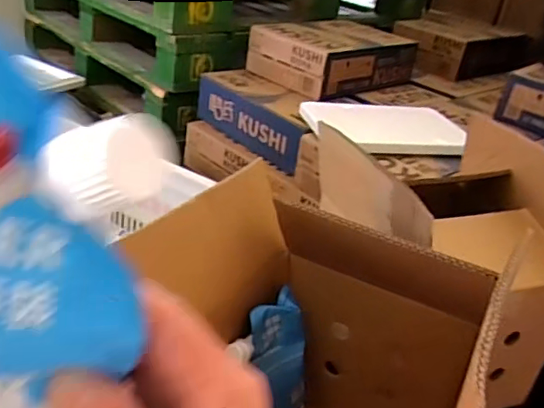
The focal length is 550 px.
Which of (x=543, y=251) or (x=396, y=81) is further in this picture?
(x=396, y=81)

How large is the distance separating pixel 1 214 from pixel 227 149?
1156 millimetres

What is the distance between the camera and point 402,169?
1031 millimetres

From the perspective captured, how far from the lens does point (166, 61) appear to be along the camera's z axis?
141.4cm

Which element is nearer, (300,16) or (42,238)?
(42,238)

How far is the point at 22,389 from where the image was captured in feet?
0.630

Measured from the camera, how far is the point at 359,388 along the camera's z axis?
0.667 m

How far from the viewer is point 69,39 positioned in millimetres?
1784

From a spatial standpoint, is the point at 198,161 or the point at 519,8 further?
the point at 519,8

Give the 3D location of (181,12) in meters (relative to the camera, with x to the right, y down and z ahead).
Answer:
(-0.223, -0.474, 1.352)

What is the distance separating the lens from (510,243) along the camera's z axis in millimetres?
789

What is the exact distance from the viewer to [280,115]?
3.902 ft

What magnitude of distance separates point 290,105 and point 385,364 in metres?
0.692

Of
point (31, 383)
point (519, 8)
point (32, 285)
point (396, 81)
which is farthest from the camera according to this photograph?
point (519, 8)

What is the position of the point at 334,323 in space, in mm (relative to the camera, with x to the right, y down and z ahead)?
(77, 146, 674)

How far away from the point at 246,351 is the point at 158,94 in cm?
101.5

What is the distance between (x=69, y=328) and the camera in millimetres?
178

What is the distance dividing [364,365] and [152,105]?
103.3 centimetres

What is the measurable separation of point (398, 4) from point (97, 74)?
1064 mm

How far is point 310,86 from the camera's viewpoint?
1313 millimetres

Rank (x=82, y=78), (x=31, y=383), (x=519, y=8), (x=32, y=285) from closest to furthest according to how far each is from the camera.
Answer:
(x=32, y=285) < (x=31, y=383) < (x=82, y=78) < (x=519, y=8)

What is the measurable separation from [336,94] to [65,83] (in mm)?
822

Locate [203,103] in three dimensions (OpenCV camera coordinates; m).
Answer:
(-0.174, -0.254, 1.389)
